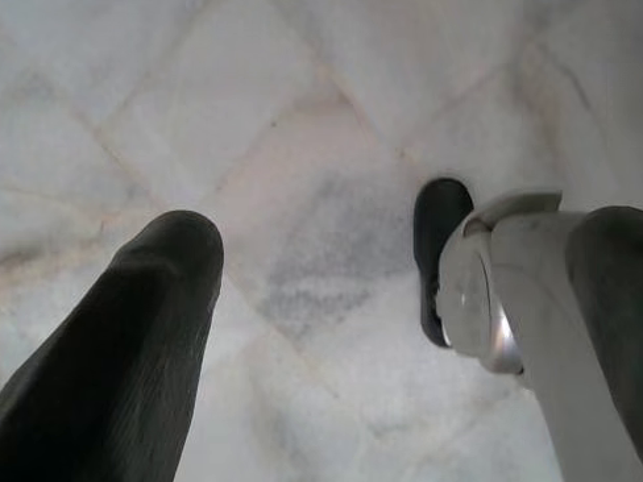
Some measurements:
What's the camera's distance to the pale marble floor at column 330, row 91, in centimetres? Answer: 58.0 centimetres.
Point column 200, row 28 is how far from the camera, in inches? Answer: 22.9 inches.
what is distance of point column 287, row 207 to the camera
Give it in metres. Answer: 0.604 metres.
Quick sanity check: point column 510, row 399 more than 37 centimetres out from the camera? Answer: Yes.
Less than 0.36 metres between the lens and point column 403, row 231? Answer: No.
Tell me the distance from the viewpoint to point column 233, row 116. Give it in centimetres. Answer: 59.4 centimetres.
